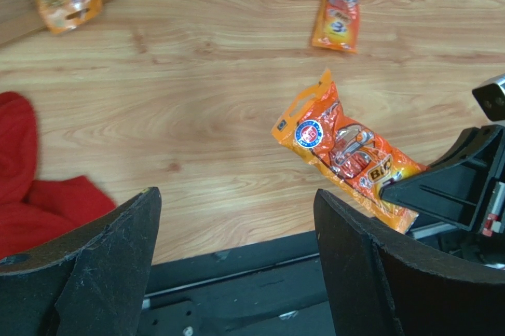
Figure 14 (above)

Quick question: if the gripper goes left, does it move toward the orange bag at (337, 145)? Nope.
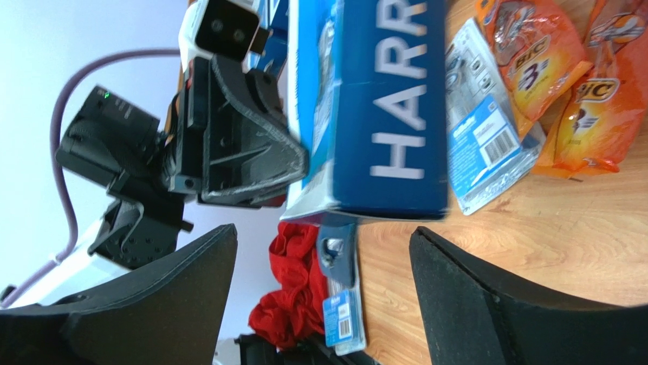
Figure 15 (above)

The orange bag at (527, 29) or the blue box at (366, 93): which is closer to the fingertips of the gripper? blue box
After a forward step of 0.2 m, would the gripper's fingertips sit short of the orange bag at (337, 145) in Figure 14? Nope.
